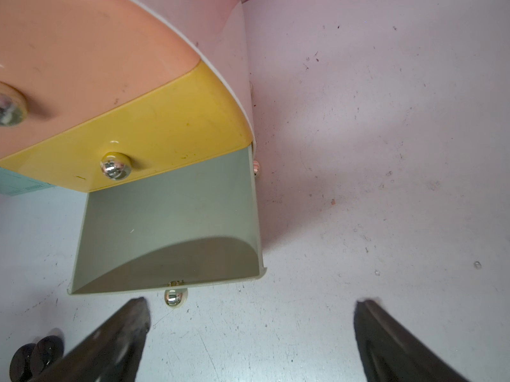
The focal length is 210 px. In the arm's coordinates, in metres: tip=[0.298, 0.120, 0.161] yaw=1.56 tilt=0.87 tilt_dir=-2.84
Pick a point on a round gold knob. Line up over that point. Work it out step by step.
Round gold knob: at (115, 163)
Spot straight below the gripper: (306, 291)
Gap right in the picture ~ -0.130 m
Gap up in the picture ~ 0.097 m
Picture right, in the arm's axes = (cos(yaw), sin(yaw)) = (cos(1.56), sin(1.56)) = (0.011, 1.000)
Picture up, in the arm's axes = (-sin(yaw), cos(yaw)) = (-1.000, 0.011)
Move = gap right * picture right + gap up * picture up = -0.130 * (0.011, 1.000) + 0.097 * (-1.000, 0.011) = (-0.098, -0.129) m
New position = tip + move = (0.298, 0.120) + (-0.098, -0.129) = (0.200, -0.009) m
Length of the move = sqrt((-0.098)**2 + (-0.129)**2) = 0.162 m
Lined up before the move (within 0.02 m)? 0.162 >= 0.02, so no
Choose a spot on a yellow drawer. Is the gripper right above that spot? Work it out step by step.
Yellow drawer: at (184, 123)
Spot straight below the gripper: (306, 291)
Gap right in the picture ~ -0.058 m
Gap up in the picture ~ 0.110 m
Picture right, in the arm's axes = (cos(yaw), sin(yaw)) = (cos(1.56), sin(1.56)) = (0.011, 1.000)
Picture up, in the arm's axes = (-sin(yaw), cos(yaw)) = (-1.000, 0.011)
Move = gap right * picture right + gap up * picture up = -0.058 * (0.011, 1.000) + 0.110 * (-1.000, 0.011) = (-0.111, -0.057) m
New position = tip + move = (0.298, 0.120) + (-0.111, -0.057) = (0.187, 0.063) m
Length of the move = sqrt((-0.111)**2 + (-0.057)**2) = 0.125 m
Lined up (within 0.02 m)? 0.125 >= 0.02, so no
